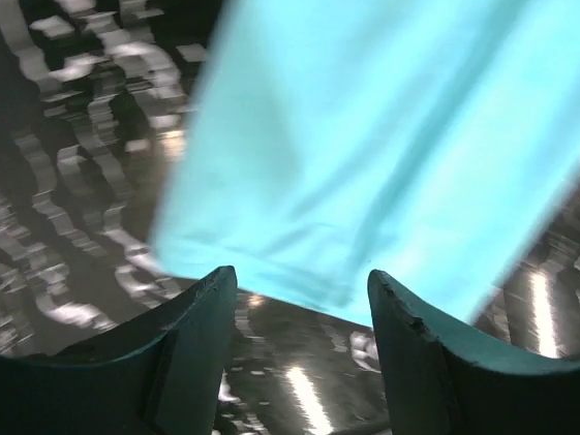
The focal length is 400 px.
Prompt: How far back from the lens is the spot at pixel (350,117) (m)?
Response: approximately 0.222 meters

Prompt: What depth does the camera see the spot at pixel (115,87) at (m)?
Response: approximately 0.217 meters

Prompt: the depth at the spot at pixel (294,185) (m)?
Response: approximately 0.237 meters

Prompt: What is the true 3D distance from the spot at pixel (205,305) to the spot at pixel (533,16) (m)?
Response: approximately 0.223 meters

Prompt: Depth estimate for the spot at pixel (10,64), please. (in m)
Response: approximately 0.211 meters

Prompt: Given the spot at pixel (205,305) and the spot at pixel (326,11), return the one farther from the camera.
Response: the spot at pixel (326,11)

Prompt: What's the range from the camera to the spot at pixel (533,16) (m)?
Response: approximately 0.207 meters

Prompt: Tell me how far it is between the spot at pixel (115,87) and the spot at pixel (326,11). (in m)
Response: approximately 0.117 meters

